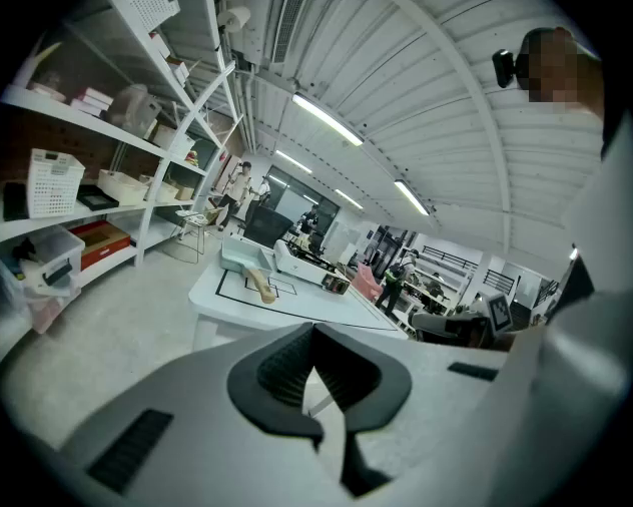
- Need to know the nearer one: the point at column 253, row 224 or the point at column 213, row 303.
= point at column 213, row 303
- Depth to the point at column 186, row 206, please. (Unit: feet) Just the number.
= 5.5
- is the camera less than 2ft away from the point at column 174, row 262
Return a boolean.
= False
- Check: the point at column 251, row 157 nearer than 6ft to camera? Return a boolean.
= False
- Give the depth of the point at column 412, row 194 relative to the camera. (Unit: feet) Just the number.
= 8.3
